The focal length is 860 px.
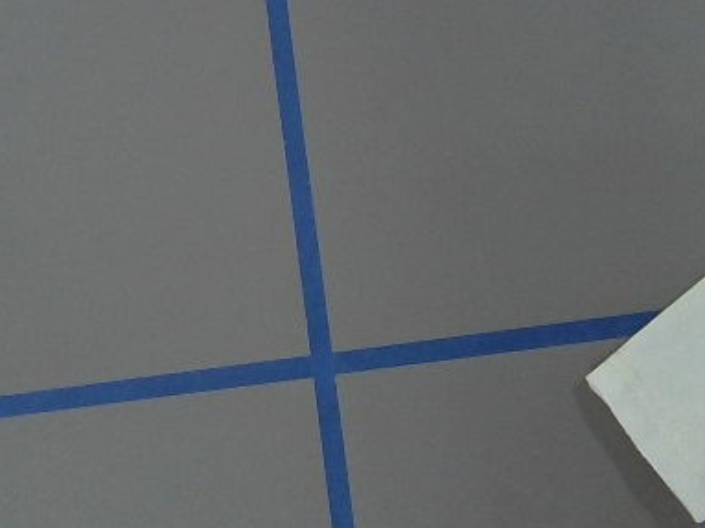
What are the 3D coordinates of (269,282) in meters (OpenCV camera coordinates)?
(-0.039, 0.008, 0.398)

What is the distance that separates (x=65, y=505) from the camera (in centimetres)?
39.5

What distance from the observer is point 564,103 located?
400 millimetres

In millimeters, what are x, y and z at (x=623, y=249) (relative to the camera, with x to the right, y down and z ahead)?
(123, -7, 397)

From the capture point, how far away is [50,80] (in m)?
0.402

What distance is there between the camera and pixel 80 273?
15.69 inches

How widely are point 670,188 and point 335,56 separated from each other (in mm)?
166

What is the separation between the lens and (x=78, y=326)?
15.65 inches

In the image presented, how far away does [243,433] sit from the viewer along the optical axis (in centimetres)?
39.5

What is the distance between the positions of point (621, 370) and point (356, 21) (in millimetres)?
201

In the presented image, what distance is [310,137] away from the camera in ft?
1.314

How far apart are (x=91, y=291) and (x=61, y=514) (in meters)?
0.103

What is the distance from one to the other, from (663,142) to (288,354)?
198 mm

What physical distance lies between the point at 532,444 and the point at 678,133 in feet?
0.515

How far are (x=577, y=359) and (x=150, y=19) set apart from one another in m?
0.256

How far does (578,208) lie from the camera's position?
1.306 ft

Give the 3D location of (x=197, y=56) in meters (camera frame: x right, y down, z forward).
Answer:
(-0.074, -0.100, 0.402)

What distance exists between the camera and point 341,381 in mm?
395
